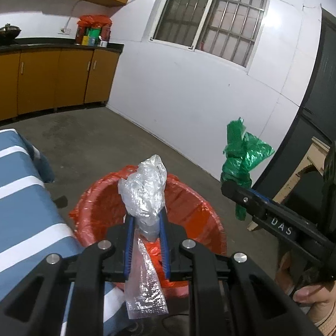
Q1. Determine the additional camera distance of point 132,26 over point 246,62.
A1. 0.7 ft.

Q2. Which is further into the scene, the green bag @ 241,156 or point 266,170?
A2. Point 266,170.

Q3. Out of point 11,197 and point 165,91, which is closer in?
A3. Point 11,197.

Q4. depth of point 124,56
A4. 5.5 ft.

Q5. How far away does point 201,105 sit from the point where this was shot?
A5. 4.6 ft.

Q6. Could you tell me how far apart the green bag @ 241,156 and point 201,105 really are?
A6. 4.5 ft.

